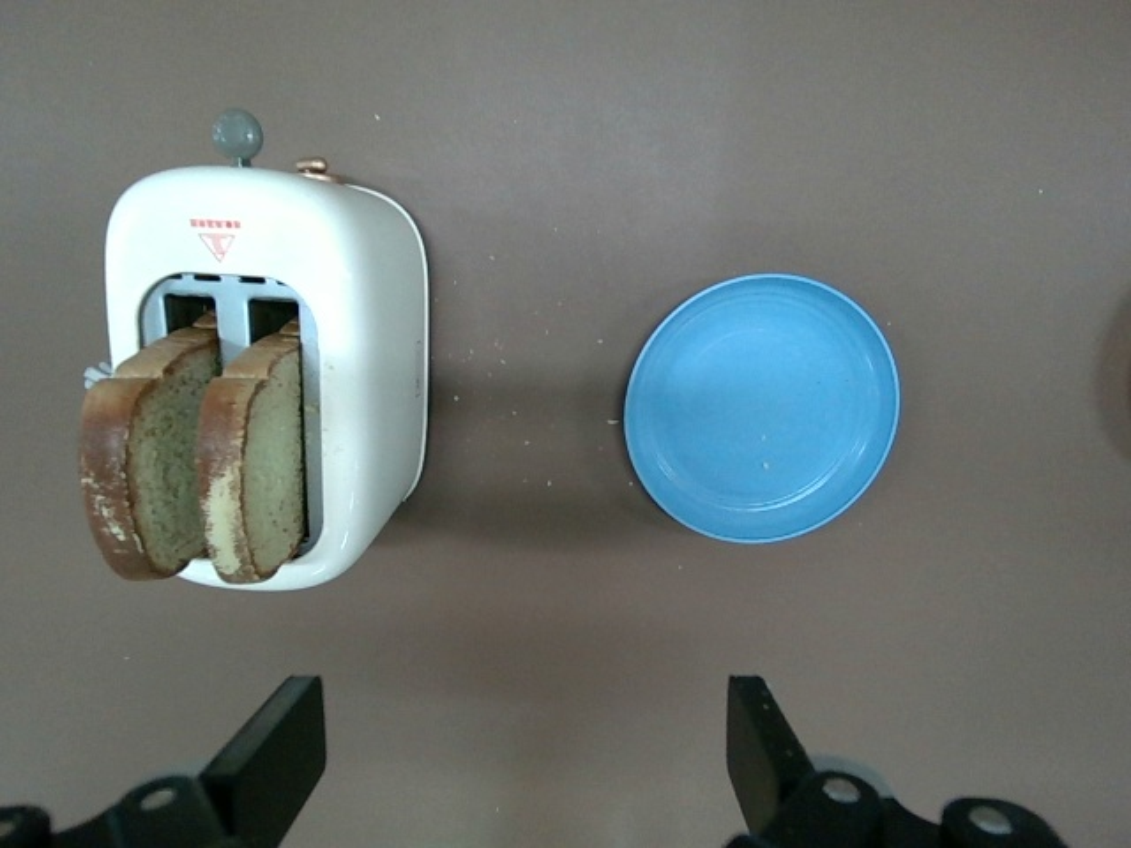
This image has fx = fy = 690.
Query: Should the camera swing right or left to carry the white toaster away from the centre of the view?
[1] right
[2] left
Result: [1]
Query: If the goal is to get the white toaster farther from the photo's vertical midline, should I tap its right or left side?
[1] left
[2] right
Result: [2]
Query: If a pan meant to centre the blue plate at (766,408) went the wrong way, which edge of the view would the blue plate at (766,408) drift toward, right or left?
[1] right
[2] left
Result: [1]
